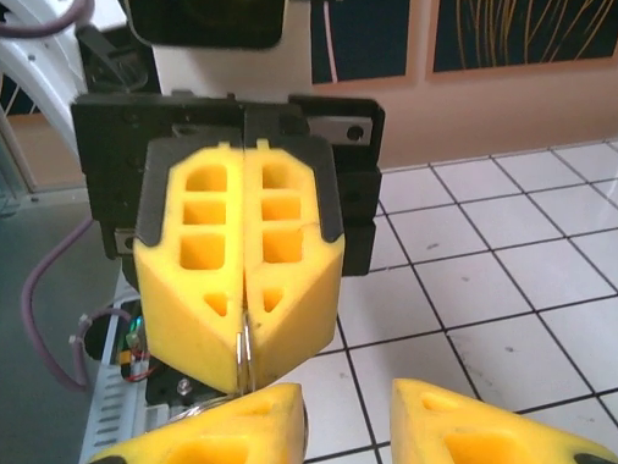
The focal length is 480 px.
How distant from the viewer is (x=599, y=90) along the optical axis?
77.9 cm

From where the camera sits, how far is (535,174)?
68.4 centimetres

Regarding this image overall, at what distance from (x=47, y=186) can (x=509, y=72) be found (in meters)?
0.72

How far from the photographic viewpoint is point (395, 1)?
64.8 centimetres

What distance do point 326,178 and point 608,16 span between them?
0.80 meters

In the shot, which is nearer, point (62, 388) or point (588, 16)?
point (62, 388)

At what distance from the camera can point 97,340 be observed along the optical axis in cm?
49.3

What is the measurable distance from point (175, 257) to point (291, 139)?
0.05 metres

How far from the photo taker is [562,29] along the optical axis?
708 millimetres

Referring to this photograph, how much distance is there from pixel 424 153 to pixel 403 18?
0.21m

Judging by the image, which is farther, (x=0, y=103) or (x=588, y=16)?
(x=588, y=16)

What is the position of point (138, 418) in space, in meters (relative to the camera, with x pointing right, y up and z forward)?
(-0.145, -0.159, 0.420)

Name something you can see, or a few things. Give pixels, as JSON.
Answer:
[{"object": "keyring", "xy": [242, 352]}]

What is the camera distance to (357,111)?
0.563ft

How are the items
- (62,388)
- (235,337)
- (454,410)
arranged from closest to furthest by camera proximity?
(454,410)
(235,337)
(62,388)

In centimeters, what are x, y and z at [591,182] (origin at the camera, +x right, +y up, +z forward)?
(40.1, 7.0, 65.9)

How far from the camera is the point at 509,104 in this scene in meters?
0.76

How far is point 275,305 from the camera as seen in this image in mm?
112
